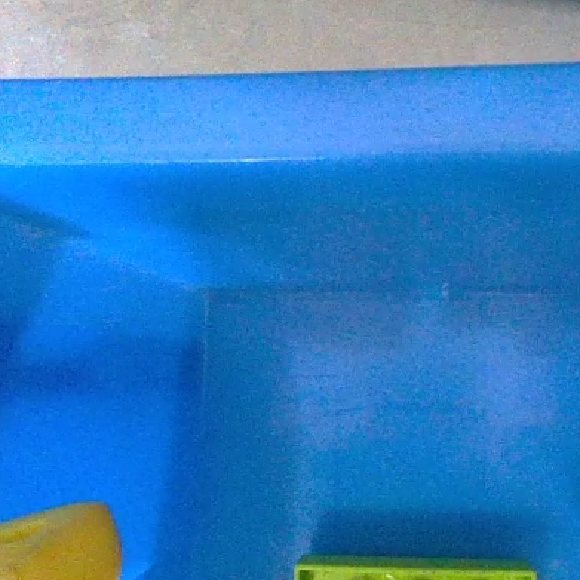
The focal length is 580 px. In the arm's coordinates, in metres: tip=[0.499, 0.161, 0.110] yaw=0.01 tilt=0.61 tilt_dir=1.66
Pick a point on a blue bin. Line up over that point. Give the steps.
Blue bin: at (450, 313)
Where the gripper would land: (398, 475)
Gap right in the image ≈ 0.015 m
Gap up in the image ≈ 0.045 m
Image right, in the arm's axes = (cos(yaw), sin(yaw)) = (cos(0.01), sin(0.01)) = (1.000, 0.010)
Image up, in the arm's axes = (-sin(yaw), cos(yaw)) = (-0.010, 1.000)
Move = gap right × image right + gap up × image up = 0.015 × (1.000, 0.010) + 0.045 × (-0.010, 1.000) = (0.015, 0.045) m
New position = tip + move = (0.499, 0.161) + (0.015, 0.045) = (0.514, 0.206) m
Distance to move = √(0.015² + 0.045²) = 0.047 m
Lined up before the move (within 0.02 m)? 0.047 ≥ 0.02, so no
